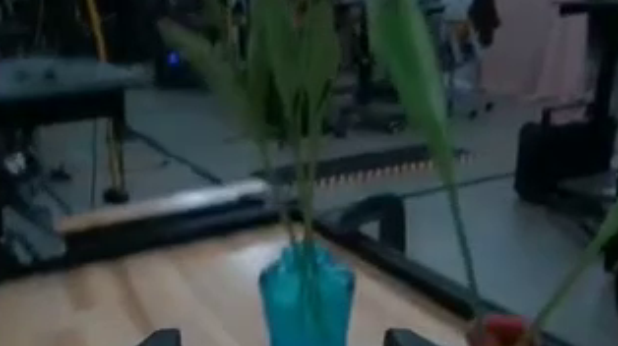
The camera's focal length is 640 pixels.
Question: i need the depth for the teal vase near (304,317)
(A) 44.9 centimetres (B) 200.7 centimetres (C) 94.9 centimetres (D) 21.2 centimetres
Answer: (A) 44.9 centimetres

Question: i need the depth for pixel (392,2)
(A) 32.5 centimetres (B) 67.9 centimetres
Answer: (A) 32.5 centimetres

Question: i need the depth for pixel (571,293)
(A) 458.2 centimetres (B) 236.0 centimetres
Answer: (B) 236.0 centimetres

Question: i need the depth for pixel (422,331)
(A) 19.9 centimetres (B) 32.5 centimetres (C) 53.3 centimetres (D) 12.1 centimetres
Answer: (C) 53.3 centimetres

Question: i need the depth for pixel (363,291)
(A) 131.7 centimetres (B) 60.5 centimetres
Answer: (B) 60.5 centimetres

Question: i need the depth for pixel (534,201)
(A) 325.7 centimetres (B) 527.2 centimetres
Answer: (A) 325.7 centimetres

